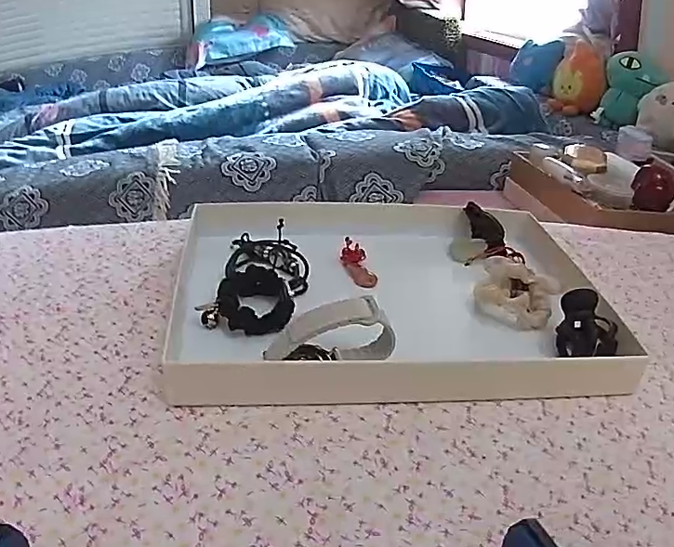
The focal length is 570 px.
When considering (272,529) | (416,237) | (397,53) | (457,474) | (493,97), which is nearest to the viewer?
(272,529)

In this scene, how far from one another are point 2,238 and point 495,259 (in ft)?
1.598

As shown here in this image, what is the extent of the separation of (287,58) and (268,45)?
0.324 feet

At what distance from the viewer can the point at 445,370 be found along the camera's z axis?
0.341 m

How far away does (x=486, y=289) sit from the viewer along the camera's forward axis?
44.1 cm

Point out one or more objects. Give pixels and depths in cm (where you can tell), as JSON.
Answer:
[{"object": "white tray", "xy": [403, 381], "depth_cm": 34.2}, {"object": "white band", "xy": [337, 339]}, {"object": "cream scrunchie", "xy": [514, 293], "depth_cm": 46.7}, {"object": "dark clip", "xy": [482, 227], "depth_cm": 54.1}]

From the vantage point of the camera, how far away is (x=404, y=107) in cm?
115.3

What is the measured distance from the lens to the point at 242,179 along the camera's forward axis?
84.7 centimetres

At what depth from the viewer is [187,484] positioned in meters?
0.282

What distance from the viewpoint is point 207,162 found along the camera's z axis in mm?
838

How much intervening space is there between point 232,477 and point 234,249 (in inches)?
10.17

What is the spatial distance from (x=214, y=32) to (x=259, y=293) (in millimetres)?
2159

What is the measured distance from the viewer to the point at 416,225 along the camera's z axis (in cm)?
55.5

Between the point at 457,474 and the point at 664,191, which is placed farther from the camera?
the point at 664,191

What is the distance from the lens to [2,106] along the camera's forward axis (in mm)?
1914

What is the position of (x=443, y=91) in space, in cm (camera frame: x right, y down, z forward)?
(36.9, -62.2, 186.4)

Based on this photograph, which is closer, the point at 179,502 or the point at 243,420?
the point at 179,502

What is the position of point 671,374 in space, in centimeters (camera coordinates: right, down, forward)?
(27.1, 6.8, 40.0)
